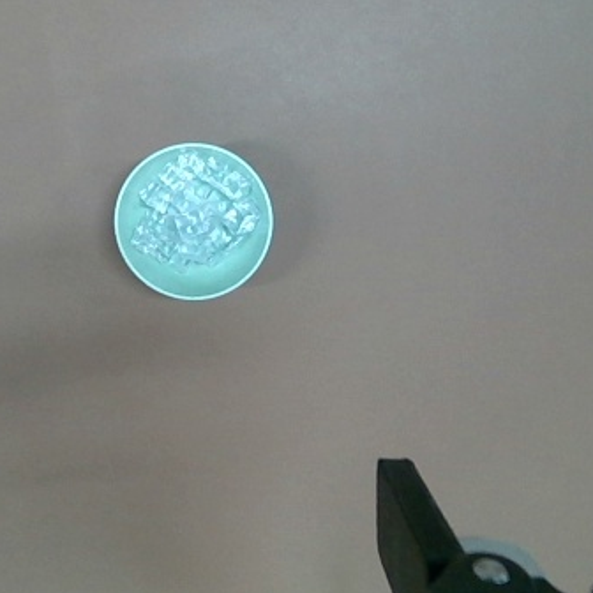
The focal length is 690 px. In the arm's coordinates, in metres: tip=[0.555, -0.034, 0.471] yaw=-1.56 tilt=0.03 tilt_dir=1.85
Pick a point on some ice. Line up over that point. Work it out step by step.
Ice: at (193, 217)
Going straight down, the gripper lands at: (216, 231)
Gap right in the image: about -0.020 m
Gap up in the image: about 0.012 m
Image right, in the arm's axes = (cos(yaw), sin(yaw)) = (cos(-1.56), sin(-1.56)) = (0.011, -1.000)
Image up, in the arm's axes = (-sin(yaw), cos(yaw)) = (1.000, 0.011)
Move = gap right * image right + gap up * image up = -0.020 * (0.011, -1.000) + 0.012 * (1.000, 0.011) = (0.012, 0.020) m
Target = tip + move = (0.555, -0.034) + (0.012, 0.020) = (0.567, -0.014) m
Distance to move = sqrt(0.012^2 + 0.020^2) = 0.023 m
Lined up already (within 0.02 m)? 0.023 >= 0.02, so no
